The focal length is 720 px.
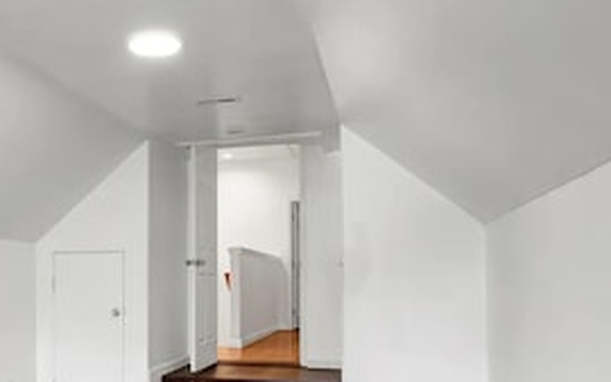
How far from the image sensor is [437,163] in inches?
174

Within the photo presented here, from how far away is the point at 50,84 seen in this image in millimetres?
3870

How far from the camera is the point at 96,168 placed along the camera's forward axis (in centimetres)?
531

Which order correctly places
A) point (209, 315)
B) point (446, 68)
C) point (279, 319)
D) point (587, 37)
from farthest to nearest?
1. point (279, 319)
2. point (209, 315)
3. point (446, 68)
4. point (587, 37)

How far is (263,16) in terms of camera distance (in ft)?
10.2

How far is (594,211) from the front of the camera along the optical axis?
8.83 ft

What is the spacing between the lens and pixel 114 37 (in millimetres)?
3217

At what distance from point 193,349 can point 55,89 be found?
3.02 m

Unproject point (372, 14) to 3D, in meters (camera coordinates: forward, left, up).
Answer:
(2.54, -0.20, 0.57)

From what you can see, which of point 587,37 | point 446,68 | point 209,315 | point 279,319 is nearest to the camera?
point 587,37

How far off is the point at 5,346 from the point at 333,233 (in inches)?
125

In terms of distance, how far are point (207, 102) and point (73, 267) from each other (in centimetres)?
192

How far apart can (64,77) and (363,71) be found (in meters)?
1.58

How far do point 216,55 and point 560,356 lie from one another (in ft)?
6.62

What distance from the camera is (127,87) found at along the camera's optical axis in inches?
160

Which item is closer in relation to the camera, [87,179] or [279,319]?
[87,179]

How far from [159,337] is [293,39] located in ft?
10.0

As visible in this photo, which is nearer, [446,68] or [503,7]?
[503,7]

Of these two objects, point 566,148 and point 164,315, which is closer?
point 566,148

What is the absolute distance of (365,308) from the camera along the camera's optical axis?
5.27 metres

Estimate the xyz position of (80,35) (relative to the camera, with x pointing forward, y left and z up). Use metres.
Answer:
(3.15, 1.01, 0.70)

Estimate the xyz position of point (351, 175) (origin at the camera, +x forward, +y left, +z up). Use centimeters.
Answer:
(539, -29, 10)

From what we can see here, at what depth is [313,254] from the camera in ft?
22.4
